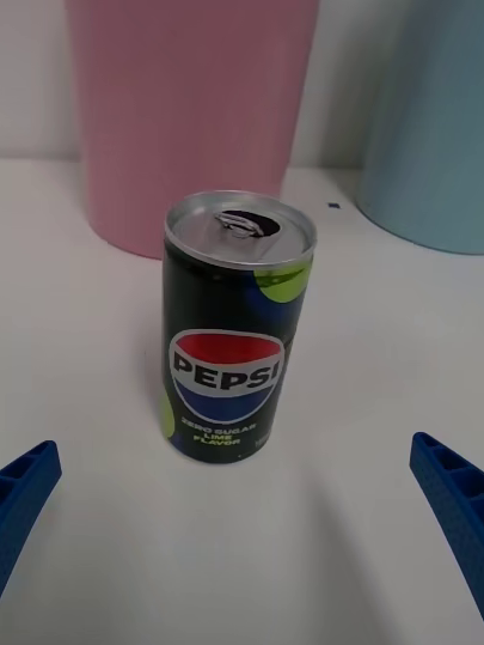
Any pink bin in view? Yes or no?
Yes

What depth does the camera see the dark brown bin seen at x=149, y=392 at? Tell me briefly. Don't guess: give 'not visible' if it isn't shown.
not visible

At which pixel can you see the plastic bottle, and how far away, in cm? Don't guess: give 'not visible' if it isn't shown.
not visible

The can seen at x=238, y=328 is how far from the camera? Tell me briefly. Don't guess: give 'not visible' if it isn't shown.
I'd say 15.3 centimeters.

